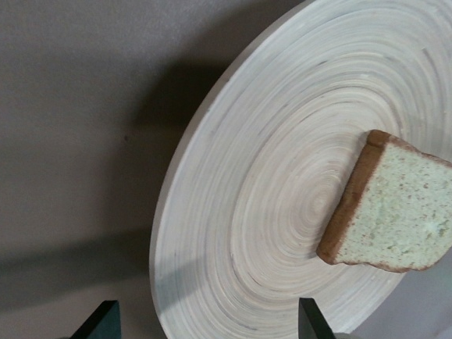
Which way should I jog the tool to line it up with the plate @ column 275, row 226, left or right?
Right.
Should the arm shift up or down, in the image from its camera, to be aimed at the plate @ column 275, row 226?
Up.
In the left-right direction, how far is the bread @ column 402, row 211 from the fingers? Roughly is fine.
16 centimeters to the right.
Say whether I should move up or down, in my camera's view, to point at the bread @ column 402, row 211.
Up.
If the end effector travels 11 centimeters straight along where it's pointed, does it stop short of the plate @ column 275, row 226?
No.
If the hand keeps moving straight where it points, how far until the fingertips are level with the bread @ column 402, row 211? Roughly is fine.
About 10 centimeters.
